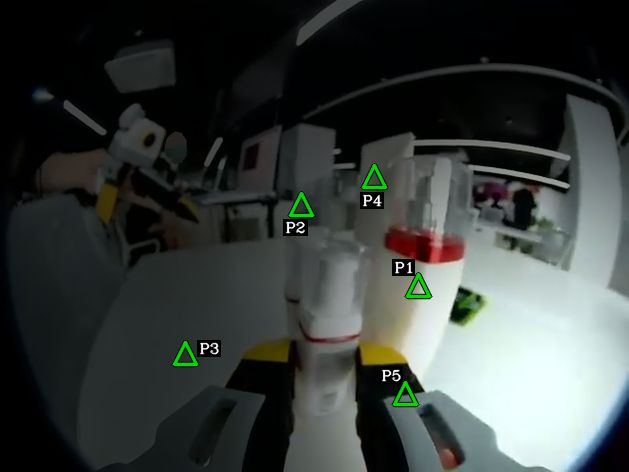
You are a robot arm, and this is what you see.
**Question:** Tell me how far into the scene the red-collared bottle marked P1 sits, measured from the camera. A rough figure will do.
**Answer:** Looking through the camera, the red-collared bottle marked P1 is about 9 cm away.

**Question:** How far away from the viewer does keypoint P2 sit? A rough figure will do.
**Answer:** Along the camera's viewing axis, keypoint P2 is 440 cm out.

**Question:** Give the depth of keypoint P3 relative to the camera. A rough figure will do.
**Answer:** The camera depth at keypoint P3 is 15 cm.

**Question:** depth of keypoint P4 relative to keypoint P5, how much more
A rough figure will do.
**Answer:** Measured from the camera, keypoint P4 sits behind keypoint P5 by 8 cm.

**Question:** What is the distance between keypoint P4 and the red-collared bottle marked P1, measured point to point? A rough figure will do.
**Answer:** A string stretched from keypoint P4 to the red-collared bottle marked P1 would measure 8 cm.

